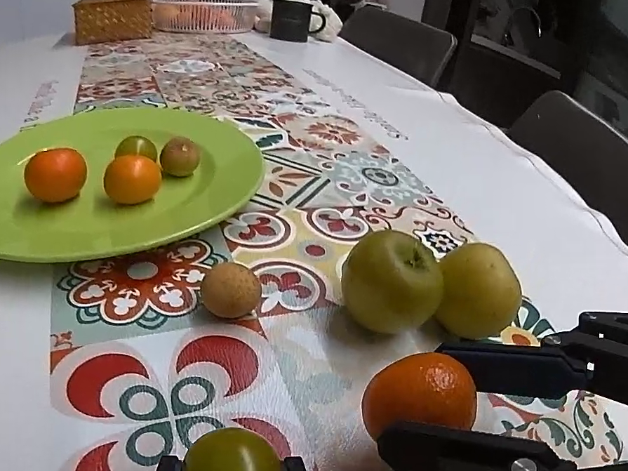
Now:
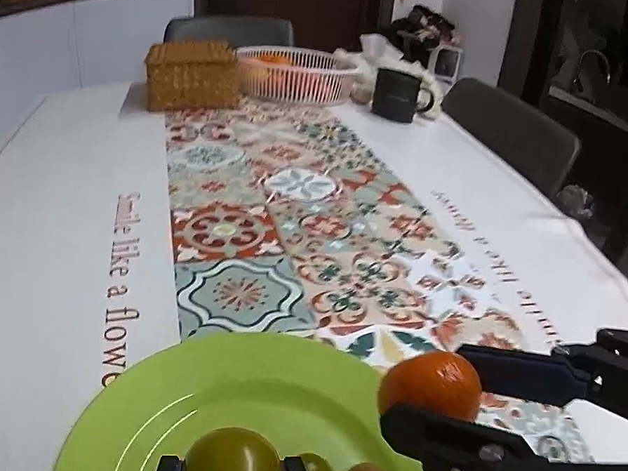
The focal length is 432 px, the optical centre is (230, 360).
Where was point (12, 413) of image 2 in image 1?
out of view
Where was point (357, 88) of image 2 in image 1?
[259, 20]
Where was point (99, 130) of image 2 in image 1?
[33, 58]
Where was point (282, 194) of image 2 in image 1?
[168, 70]
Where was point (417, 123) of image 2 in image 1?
[312, 42]
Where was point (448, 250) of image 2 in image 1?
[302, 92]
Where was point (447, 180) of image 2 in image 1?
[321, 66]
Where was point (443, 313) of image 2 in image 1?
[283, 112]
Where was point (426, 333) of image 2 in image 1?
[264, 119]
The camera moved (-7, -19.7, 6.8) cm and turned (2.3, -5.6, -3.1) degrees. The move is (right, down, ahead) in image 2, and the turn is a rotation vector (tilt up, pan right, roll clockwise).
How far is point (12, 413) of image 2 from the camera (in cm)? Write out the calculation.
Same point in image 1: out of view, so can't triangulate
Depth ≈ 25.8 cm
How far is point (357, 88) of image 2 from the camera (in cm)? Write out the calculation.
Same point in image 1: (259, 20)
Lens distortion: too large to triangulate
Depth ≈ 72.0 cm
